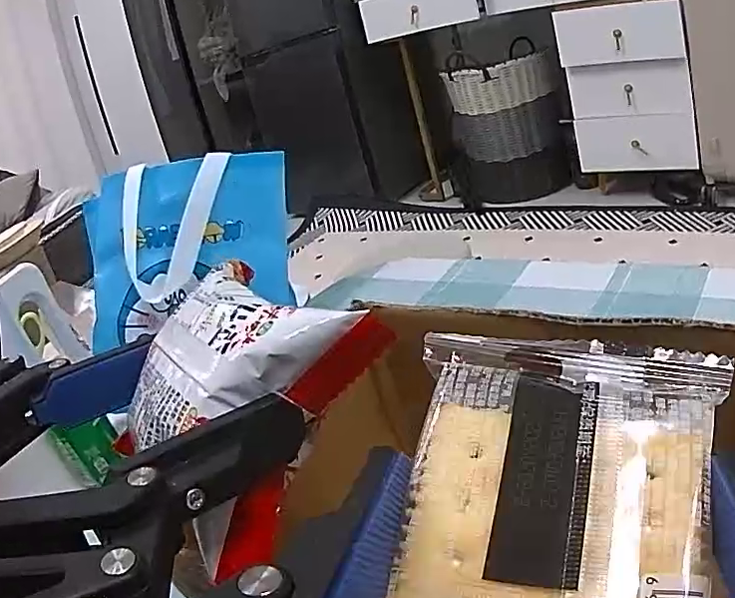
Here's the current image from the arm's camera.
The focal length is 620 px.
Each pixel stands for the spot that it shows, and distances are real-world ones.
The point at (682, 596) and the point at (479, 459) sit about 5 cm from each other.
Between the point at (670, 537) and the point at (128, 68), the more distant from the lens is the point at (128, 68).
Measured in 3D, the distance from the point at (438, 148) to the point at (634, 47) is 111 cm.
